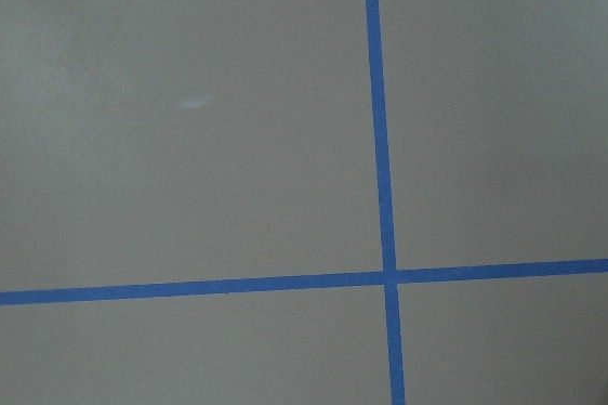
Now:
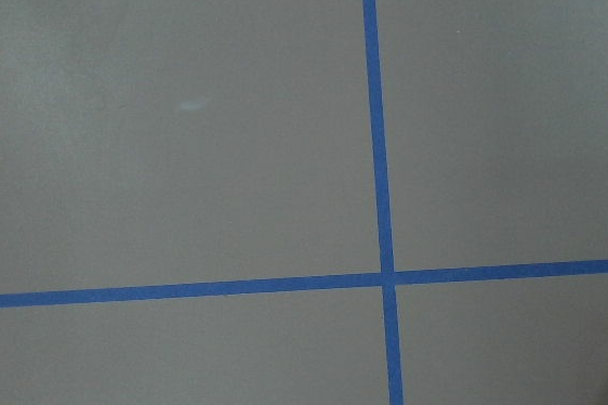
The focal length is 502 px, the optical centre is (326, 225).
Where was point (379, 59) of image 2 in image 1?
[381, 57]
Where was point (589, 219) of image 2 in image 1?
[591, 218]
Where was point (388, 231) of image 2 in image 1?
[391, 229]
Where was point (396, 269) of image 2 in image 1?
[398, 267]
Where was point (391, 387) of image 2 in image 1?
[392, 386]
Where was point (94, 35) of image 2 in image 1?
[96, 32]
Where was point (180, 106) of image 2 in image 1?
[181, 104]
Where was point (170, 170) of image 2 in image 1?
[171, 168]
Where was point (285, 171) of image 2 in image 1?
[286, 169]
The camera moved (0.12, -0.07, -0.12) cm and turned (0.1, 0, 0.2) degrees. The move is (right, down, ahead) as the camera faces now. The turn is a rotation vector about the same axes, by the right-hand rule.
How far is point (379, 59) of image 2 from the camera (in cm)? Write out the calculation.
In image 1: (381, 57)
Lens distortion: small
With the camera's turn undone = (381, 57) rotated by (-0.1, 0, -0.2) degrees = (380, 58)
Disparity in x = 380 - 379 = 1 px, too small to triangulate
Depth: about 40.1 cm
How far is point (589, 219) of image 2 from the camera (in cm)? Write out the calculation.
In image 1: (591, 218)
Lens distortion: small
With the camera's turn undone = (591, 218) rotated by (-0.1, 0, -0.2) degrees = (591, 218)
Disparity in x = 591 - 589 = 2 px, too small to triangulate
Depth: about 38.4 cm
